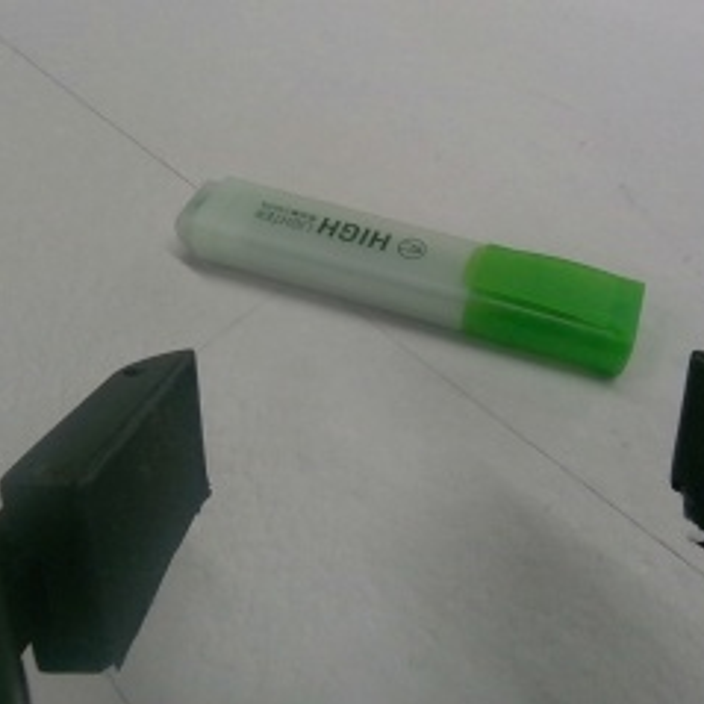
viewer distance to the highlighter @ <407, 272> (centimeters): 15.5
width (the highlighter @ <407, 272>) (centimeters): 2.2
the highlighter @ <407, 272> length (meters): 0.118
